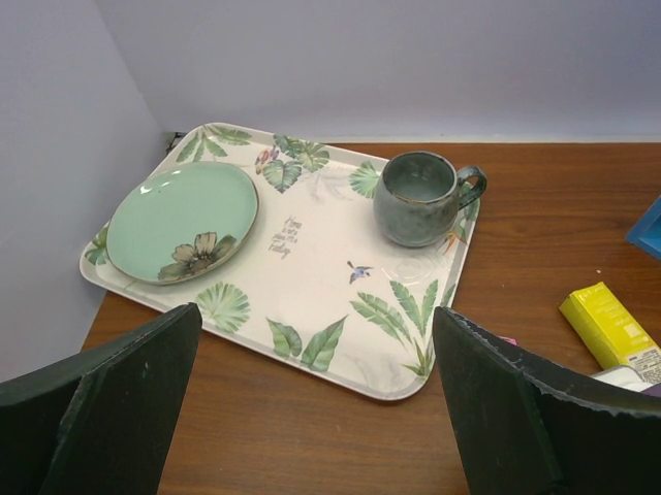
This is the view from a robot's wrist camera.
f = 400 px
Hey, in this wrist-cam shot, is the green plate at pixel (187, 219) down or up from the floral tray at pixel (322, 296)? Up.
Relative to the photo, should the green plate at pixel (187, 219) be pushed down or up so it arrives at the yellow carton at pixel (606, 327)? Down.
Along the image's horizontal axis, which side of the yellow carton at pixel (606, 327) do the jaws fall on? Left.
Where is the floral tray at pixel (322, 296) relative to the green plate at pixel (187, 219) in the image, left or right? Right.
